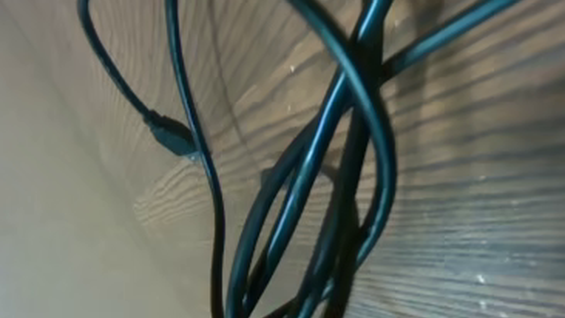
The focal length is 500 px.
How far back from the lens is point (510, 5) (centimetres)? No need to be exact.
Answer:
9 centimetres
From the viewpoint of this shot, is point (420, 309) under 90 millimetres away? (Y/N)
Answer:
N
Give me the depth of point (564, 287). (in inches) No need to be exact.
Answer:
5 inches
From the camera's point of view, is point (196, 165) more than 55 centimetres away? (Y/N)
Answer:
N
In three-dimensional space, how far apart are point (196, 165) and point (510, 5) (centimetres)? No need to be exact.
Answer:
26 centimetres
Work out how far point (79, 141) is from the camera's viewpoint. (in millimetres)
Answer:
785 millimetres
